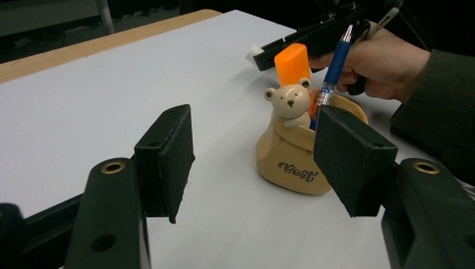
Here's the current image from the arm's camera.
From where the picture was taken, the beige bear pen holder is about 8.1 inches away.
